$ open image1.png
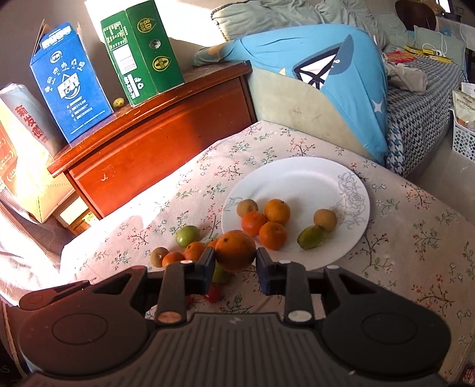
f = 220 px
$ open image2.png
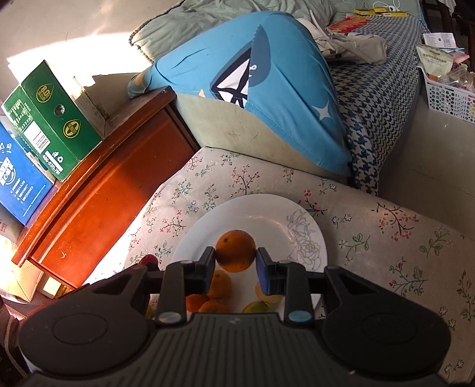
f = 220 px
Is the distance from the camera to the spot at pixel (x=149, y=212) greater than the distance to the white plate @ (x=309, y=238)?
yes
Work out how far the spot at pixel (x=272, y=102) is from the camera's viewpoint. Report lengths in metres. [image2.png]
0.233 meters
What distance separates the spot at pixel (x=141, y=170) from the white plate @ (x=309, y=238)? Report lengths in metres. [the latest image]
0.346 meters
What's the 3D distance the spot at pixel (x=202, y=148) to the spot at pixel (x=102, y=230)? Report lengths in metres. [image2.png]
0.279 meters
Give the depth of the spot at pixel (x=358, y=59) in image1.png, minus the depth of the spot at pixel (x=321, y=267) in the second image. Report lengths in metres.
0.030 meters
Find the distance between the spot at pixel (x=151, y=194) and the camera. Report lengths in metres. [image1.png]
0.434 meters
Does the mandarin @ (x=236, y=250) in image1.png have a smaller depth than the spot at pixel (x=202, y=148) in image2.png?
yes
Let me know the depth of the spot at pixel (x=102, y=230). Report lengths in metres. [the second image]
0.398 meters
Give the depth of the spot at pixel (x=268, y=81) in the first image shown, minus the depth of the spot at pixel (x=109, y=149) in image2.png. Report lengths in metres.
0.071 meters
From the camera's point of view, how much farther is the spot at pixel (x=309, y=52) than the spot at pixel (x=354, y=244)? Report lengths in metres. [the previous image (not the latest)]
0.072 meters
